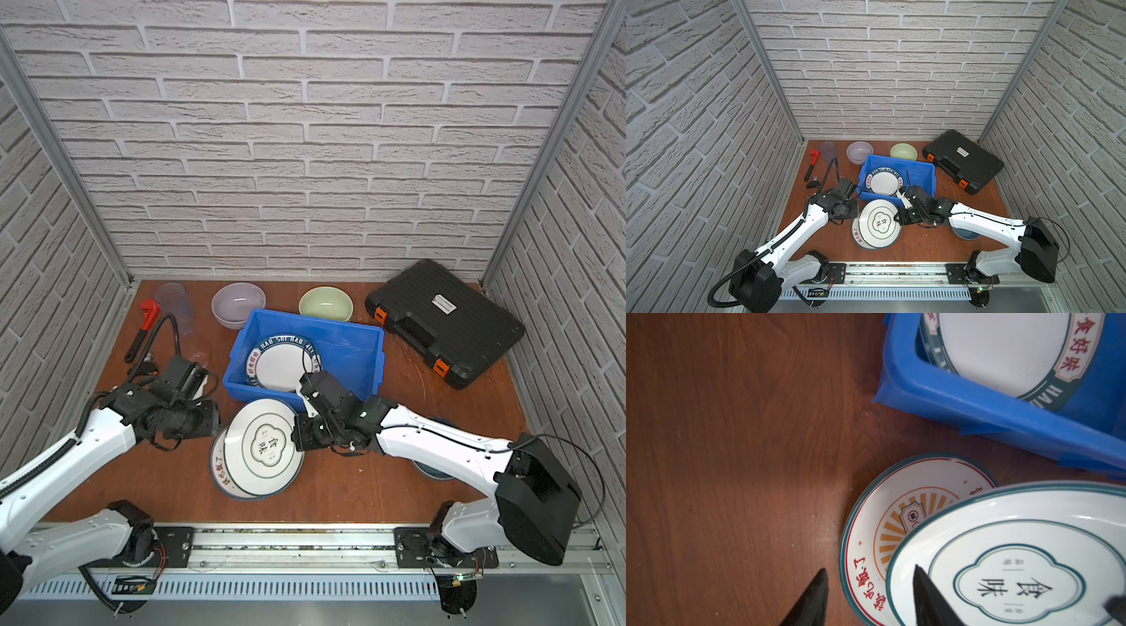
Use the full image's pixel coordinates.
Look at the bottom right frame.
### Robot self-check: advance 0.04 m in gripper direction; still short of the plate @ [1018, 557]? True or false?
false

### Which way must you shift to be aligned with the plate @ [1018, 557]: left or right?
right

